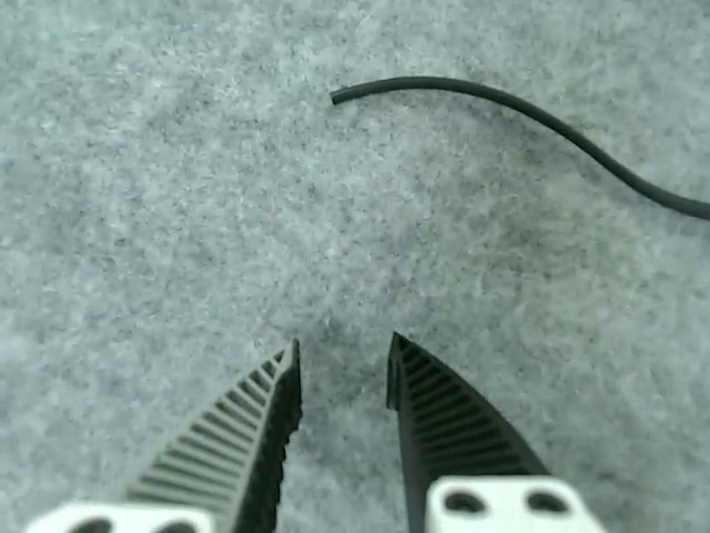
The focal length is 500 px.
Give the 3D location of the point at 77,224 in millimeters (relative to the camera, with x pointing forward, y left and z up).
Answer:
(136, 75, 11)

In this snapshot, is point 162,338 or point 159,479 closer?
point 159,479

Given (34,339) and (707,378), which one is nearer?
(34,339)

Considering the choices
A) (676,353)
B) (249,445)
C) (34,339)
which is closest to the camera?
(249,445)

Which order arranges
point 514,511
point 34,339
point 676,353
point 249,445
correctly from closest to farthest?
point 514,511 → point 249,445 → point 34,339 → point 676,353

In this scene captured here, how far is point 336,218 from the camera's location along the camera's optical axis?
5.65 inches

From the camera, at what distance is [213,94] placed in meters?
0.142

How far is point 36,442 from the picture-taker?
132 mm

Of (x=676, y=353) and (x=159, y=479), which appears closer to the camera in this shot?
(x=159, y=479)

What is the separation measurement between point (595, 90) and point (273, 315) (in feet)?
0.394

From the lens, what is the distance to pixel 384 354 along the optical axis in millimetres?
143

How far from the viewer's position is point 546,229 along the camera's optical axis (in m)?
0.151

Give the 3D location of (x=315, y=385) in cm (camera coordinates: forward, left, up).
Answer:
(14.1, 1.1, -3.3)

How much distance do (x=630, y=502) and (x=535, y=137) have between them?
4.43 inches

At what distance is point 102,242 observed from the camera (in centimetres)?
13.6

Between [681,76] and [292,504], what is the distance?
6.97 inches

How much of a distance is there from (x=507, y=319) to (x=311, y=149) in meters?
0.076

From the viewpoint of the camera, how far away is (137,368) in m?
0.136

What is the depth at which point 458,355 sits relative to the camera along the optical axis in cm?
14.5

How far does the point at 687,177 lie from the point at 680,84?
1.18 inches

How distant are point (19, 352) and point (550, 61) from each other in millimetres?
173

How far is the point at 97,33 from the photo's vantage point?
0.456 ft

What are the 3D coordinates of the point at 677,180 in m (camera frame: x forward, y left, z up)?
(0.158, -0.102, 0.027)
